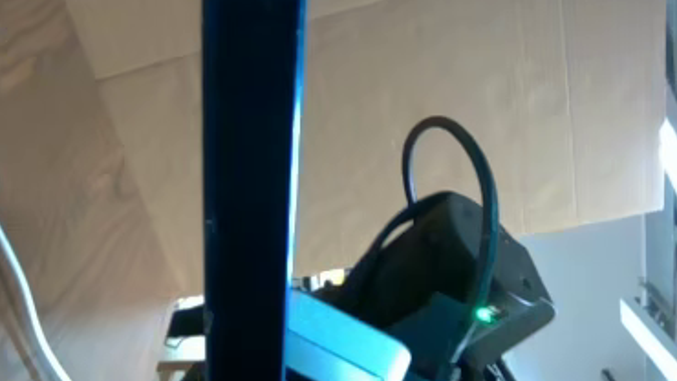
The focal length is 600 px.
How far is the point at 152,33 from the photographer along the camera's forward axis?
33.09 inches

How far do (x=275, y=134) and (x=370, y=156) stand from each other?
2.841ft

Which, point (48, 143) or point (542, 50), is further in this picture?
point (542, 50)

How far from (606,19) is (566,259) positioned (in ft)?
10.421

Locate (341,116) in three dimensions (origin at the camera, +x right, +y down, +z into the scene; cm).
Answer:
(0.1, -10.9, 89.3)

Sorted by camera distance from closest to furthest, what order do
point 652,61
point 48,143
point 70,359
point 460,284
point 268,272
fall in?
point 268,272
point 460,284
point 70,359
point 48,143
point 652,61

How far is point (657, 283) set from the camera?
3840mm

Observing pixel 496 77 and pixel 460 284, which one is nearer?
pixel 460 284

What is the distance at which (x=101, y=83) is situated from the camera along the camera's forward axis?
86.7 cm

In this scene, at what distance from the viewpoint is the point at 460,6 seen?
0.830 meters

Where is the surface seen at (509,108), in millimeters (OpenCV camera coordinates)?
(237, -114, 892)

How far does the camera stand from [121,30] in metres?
0.835

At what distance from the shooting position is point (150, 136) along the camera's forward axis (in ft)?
2.974

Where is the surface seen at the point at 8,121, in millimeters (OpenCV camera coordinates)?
(-352, -74, 593)

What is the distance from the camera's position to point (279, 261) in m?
0.063

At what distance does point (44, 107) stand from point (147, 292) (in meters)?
0.327

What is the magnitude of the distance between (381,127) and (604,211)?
366mm

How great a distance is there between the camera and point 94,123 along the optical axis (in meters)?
0.821

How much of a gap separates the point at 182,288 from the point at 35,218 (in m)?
0.454

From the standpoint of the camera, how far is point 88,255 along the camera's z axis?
0.706 meters

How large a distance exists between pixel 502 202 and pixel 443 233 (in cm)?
74.1

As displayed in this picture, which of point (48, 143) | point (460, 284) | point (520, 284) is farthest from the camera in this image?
point (48, 143)
